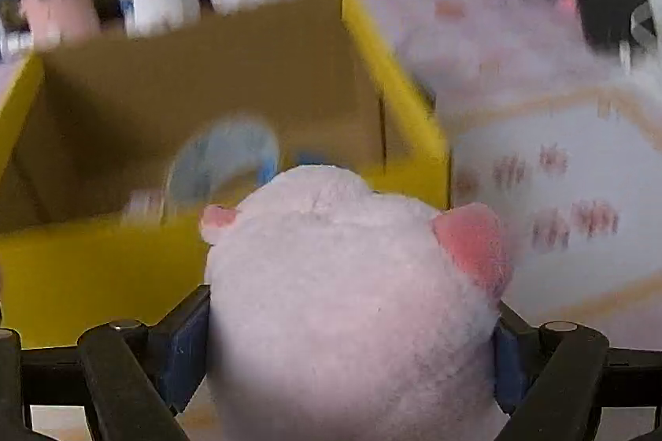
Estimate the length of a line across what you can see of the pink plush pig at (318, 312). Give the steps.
Physical size ≈ 5.5 cm
Edges: (211, 308), (496, 321)
Size in pixels = √((496 - 211)² + (321 - 308)²) = 285 px
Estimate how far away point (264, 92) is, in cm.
44.2
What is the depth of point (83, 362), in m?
0.081
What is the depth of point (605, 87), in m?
0.481
